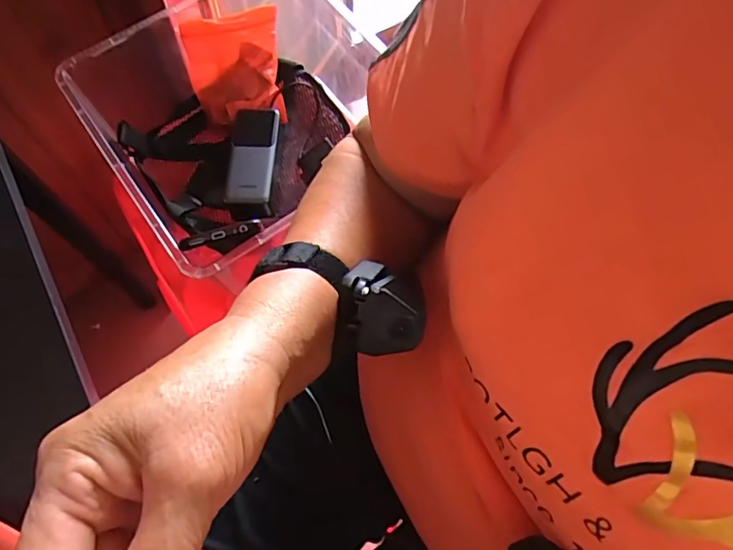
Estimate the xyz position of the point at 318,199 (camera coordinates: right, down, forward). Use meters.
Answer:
(-0.030, -0.046, 0.316)

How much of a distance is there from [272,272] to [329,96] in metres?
0.47

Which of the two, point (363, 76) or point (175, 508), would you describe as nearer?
point (175, 508)

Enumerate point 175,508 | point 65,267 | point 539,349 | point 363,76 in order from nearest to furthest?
point 175,508 → point 539,349 → point 363,76 → point 65,267

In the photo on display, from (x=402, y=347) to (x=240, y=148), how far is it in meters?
0.43

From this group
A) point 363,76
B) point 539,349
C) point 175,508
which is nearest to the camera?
point 175,508

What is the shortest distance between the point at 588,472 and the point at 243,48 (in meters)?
0.58

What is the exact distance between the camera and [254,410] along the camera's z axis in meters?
0.19

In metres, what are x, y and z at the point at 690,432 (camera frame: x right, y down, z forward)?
(0.101, 0.049, 0.172)

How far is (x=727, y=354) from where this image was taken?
169 millimetres

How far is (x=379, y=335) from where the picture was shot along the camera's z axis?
244 millimetres

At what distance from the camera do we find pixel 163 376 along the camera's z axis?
7.30 inches

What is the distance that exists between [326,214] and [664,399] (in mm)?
188

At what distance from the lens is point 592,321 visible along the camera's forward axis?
189 mm

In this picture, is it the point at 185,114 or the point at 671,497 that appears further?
the point at 185,114

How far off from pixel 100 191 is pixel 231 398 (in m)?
0.77

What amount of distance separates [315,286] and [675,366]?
0.14 meters

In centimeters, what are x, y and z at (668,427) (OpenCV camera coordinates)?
(9.6, 4.9, 17.5)

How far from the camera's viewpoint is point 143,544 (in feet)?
0.53

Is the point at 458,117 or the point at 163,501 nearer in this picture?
the point at 163,501

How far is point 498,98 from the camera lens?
0.20 metres

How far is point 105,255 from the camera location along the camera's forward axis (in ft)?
2.50

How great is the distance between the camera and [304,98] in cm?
66.6
